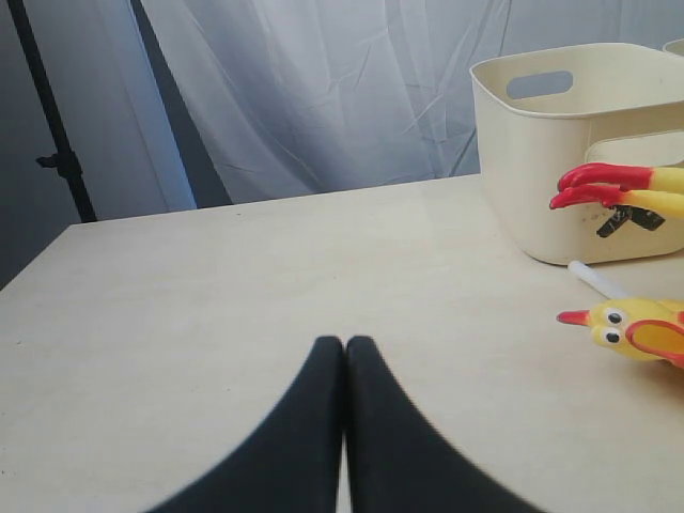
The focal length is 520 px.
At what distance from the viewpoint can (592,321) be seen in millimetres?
326

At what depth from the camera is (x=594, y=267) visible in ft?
1.531

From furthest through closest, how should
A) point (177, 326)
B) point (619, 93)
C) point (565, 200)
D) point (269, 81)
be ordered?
point (269, 81) > point (619, 93) > point (177, 326) > point (565, 200)

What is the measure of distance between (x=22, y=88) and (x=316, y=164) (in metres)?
0.494

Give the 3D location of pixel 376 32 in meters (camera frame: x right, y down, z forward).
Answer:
(0.051, -0.287, 0.757)

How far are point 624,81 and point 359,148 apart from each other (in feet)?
1.302

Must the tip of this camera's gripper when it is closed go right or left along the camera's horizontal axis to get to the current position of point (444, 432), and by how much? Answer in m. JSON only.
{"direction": "right", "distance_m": 0.064}

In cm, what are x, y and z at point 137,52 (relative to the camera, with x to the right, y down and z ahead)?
(-34.0, -30.0, 88.6)

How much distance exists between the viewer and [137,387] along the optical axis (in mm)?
415

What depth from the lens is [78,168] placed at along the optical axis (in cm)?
81.2

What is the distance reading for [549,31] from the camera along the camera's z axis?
73.4 cm

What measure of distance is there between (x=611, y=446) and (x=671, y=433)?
0.121 feet

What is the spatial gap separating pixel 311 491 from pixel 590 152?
406 mm

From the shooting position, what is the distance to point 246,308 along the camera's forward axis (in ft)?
1.602

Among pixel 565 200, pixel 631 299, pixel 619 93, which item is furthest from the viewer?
pixel 619 93

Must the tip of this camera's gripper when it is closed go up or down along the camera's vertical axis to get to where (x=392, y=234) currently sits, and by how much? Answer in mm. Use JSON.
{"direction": "up", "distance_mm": 30}

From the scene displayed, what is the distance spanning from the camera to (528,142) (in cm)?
42.9

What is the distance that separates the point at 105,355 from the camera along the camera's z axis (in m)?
0.457

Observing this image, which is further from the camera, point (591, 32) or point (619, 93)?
point (591, 32)

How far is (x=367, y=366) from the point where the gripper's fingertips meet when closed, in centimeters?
2.1

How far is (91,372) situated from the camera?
0.439 meters

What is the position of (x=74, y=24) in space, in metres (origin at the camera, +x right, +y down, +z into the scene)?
(-0.441, -0.345, 0.878)

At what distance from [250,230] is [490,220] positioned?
27.8 cm

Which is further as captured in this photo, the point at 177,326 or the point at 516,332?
the point at 177,326

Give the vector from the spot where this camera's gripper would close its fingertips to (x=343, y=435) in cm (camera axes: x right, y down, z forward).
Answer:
(-0.1, 0.6, -2.1)

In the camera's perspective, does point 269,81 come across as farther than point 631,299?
Yes

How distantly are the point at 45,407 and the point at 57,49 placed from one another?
0.710m
